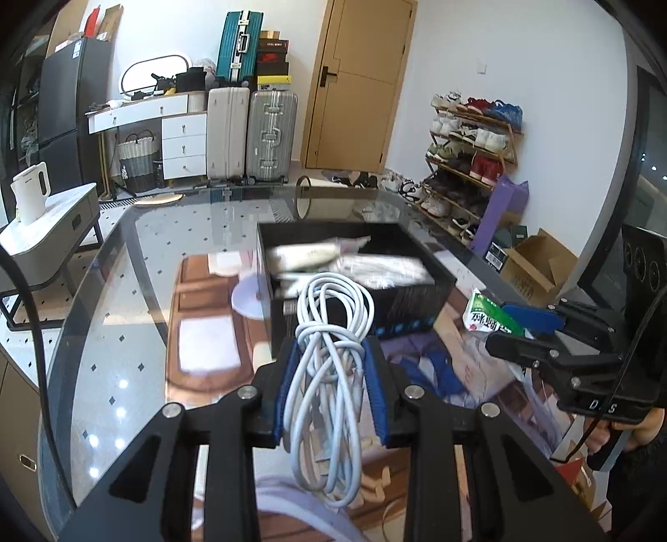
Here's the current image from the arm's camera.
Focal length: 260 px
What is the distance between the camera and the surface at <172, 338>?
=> 0.21 m
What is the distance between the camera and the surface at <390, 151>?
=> 2.48 m
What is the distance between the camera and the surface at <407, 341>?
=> 0.26 m
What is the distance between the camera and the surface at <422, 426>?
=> 0.06 m
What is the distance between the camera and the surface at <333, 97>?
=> 1.97 m
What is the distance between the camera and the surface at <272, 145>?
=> 1.66 m
